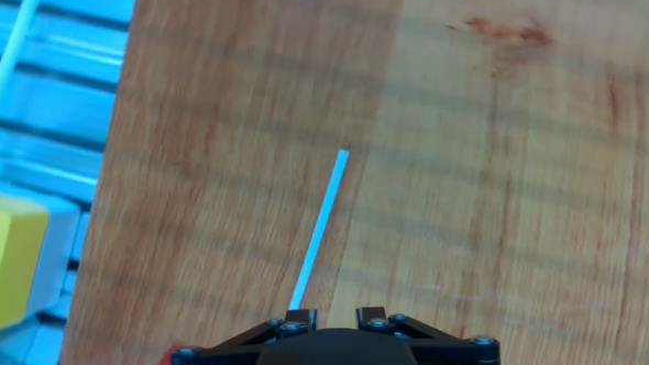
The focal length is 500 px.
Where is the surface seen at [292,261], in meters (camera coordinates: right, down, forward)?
(-0.021, 0.050, 0.316)

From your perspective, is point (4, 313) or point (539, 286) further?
point (539, 286)

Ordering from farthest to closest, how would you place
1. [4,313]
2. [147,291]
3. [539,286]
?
1. [147,291]
2. [539,286]
3. [4,313]

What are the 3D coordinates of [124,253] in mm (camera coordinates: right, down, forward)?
(-129, 46, 326)

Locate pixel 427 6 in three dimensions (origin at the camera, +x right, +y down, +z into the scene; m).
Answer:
(0.063, -0.108, 0.304)

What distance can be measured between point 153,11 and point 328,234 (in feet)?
0.59

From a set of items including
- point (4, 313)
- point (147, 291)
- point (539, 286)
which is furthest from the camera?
point (147, 291)

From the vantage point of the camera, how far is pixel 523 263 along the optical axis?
30.4 cm

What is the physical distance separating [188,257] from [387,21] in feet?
0.64

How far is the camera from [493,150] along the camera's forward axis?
0.995ft

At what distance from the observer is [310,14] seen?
1.020 feet

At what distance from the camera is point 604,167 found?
0.976ft

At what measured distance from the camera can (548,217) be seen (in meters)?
0.30

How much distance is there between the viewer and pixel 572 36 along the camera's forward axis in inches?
11.70

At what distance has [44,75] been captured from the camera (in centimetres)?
32.8

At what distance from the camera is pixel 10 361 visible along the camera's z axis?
31.5 centimetres

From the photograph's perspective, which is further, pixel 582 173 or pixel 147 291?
pixel 147 291

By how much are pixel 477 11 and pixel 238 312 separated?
24.0 cm

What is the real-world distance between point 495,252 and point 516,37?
5.17 inches

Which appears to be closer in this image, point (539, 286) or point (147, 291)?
point (539, 286)

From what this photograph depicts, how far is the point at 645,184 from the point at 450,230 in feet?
0.39

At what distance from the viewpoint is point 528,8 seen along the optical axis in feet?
0.98

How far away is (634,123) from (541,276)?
107 mm
